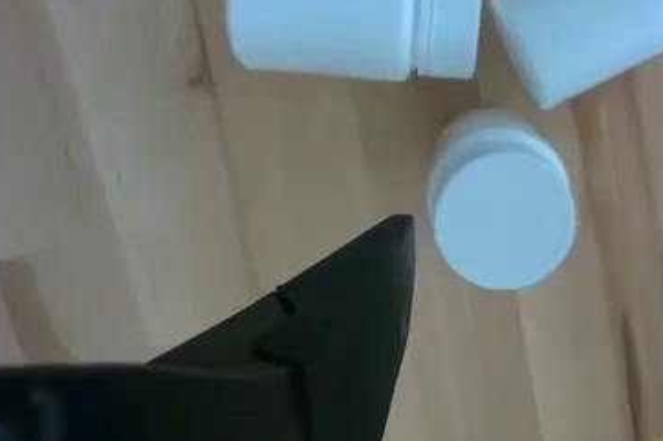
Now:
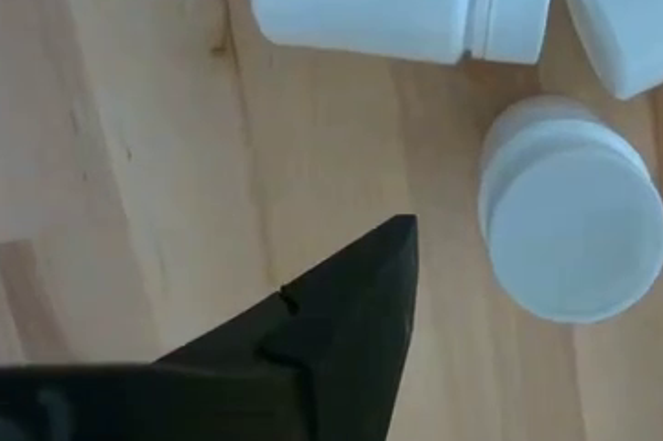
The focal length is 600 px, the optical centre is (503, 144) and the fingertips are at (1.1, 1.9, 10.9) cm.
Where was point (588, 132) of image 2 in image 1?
[516, 137]
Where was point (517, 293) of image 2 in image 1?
[461, 270]
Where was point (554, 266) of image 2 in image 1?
[489, 242]
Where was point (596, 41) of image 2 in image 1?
[522, 60]
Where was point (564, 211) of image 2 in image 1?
[496, 199]
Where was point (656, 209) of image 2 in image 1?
[566, 195]
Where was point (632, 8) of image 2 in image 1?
[548, 33]
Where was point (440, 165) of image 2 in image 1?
[395, 168]
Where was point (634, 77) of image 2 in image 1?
[554, 91]
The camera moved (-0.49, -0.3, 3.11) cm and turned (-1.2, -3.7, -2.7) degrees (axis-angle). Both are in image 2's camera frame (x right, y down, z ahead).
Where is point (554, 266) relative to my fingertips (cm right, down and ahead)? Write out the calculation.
Match in image 1: (489, 242)
Lens distortion: small
With the camera's turn undone = (489, 242) rotated by (1.2, 3.7, 2.7) degrees = (523, 229)
Disparity in y = 229 - 266 = -37 px
Pixels from centre = 229 - 144 = 85 px
Depth = (focal length * move down - pixels from centre * move ahead) / disparity = (600 * (-0.3) - 85 * 3.11) / (-37) = (-180 - 264.35) / (-37) = -444.35 / (-37) = 12.0 cm
Right of the camera = (x - centre x) * depth / focal length = (554 - 503) * 12.0 / 600 = 1.0 cm
Down from the camera = (y - centre y) * depth / focal length = (266 - 144) * 12.0 / 600 = 2.4 cm
Offset = (right, down, depth) - fingertips = (1.0, 2.4, 12.0) - (1.1, 1.9, 10.9) = (-0.1, 0.5, 1.1) cm
Between the fingers? maybe
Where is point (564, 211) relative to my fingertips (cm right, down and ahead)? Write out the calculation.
Match in image 1: (496, 199)
Lens distortion: small
With the camera's turn undone = (496, 199) rotated by (1.2, 3.7, 2.7) degrees = (532, 187)
Disparity in x = 532 - 564 = -32 px
Pixels from centre = 532 - 503 = 29 px
Depth = (focal length * move right - pixels from centre * move ahead) / disparity = (600 * (-0.49) - 29 * 3.11) / (-32) = (-294 - 90.19) / (-32) = -384.19 / (-32) = 12.0 cm
Right of the camera = (x - centre x) * depth / focal length = (564 - 503) * 12.0 / 600 = 1.2 cm
Down from the camera = (y - centre y) * depth / focal length = (211 - 144) * 12.0 / 600 = 1.3 cm
Offset = (right, down, depth) - fingertips = (1.2, 1.3, 12.0) - (1.1, 1.9, 10.9) = (0.1, -0.6, 1.1) cm
Between the fingers? maybe
